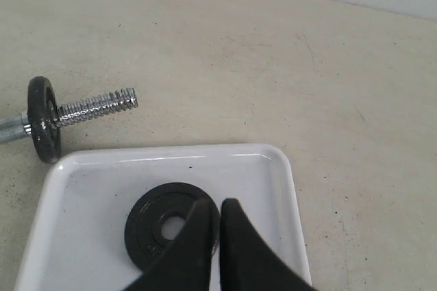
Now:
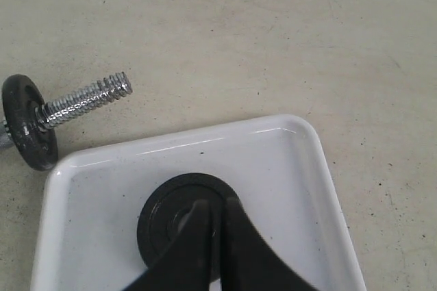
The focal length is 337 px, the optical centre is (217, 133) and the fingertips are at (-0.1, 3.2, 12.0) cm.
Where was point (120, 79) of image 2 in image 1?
[130, 94]
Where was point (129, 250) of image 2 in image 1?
[116, 244]
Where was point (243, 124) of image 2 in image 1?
[229, 147]
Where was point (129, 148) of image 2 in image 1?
[127, 154]
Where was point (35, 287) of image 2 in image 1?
[26, 265]
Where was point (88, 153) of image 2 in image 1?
[89, 153]
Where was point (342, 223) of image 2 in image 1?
[301, 241]
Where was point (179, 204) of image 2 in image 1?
[165, 207]
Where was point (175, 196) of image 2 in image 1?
[162, 201]
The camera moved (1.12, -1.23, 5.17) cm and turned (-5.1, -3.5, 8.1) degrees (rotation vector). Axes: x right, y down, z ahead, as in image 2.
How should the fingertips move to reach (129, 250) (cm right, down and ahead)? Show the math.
Match in image 1: (116, 244)
Lens distortion: small
Corrected for the turn = (116, 244) rotated by (5.1, 3.5, -8.1) degrees = (154, 221)
Parallax in y = 221 − 250 = -29 px
Pixels from centre = 221 − 133 = 88 px
Depth = (focal length × move down − pixels from centre × move ahead) / parallax = (337 × (-1.23) − 88 × 5.17) / (-29) = (-414.51 − 454.96) / (-29) = -869.47 / (-29) = 30.0 cm
Right of the camera = (x − centre x) × depth / focal length = (129 − 217) × 30.0 / 337 = -7.8 cm
Down from the camera = (y − centre y) × depth / focal length = (250 − 133) × 30.0 / 337 = 10.4 cm
Offset = (right, down, depth) − fingertips = (-7.8, 10.4, 30.0) − (-0.1, 3.2, 12.0) = (-7.7, 7.2, 18.0) cm
If I closed now, would that point be between the fingertips? no
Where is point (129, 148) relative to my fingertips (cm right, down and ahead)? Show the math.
Match in image 1: (127, 154)
Lens distortion: small
Corrected for the turn = (127, 154) rotated by (5.1, 3.5, -8.1) degrees = (151, 135)
Parallax in x = 151 − 129 = 22 px
Pixels from centre = 151 − 217 = -66 px
Depth = (focal length × move right − pixels from centre × move ahead) / parallax = (337 × 1.12 − (-66) × 5.17) / 22 = (377.44 − (-341.22)) / 22 = 718.66 / 22 = 32.7 cm
Right of the camera = (x − centre x) × depth / focal length = (129 − 217) × 32.7 / 337 = -8.5 cm
Down from the camera = (y − centre y) × depth / focal length = (148 − 133) × 32.7 / 337 = 1.5 cm
Offset = (right, down, depth) − fingertips = (-8.5, 1.5, 32.7) − (-0.1, 3.2, 12.0) = (-8.4, -1.7, 20.7) cm
If I closed now, would that point be between the fingertips? no
